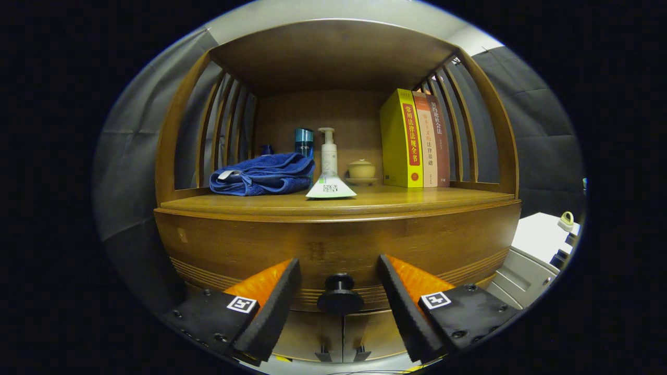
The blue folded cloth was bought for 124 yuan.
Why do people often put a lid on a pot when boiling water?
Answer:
A lid keeps the heat in, so the water boils faster.
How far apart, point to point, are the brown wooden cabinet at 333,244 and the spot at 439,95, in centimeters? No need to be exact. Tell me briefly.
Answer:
approx 50 cm
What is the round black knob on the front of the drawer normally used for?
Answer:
Pulling the drawer open
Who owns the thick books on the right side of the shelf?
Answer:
Can't tell from the photo
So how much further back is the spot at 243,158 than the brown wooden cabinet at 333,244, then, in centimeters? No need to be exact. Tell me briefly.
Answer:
The spot at 243,158 sits 28 cm further back.
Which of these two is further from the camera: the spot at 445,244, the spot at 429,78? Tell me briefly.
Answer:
I'd go with the spot at 429,78.
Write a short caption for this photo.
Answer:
Gripper facing a wooden cabinet
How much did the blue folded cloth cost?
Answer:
124 yuan
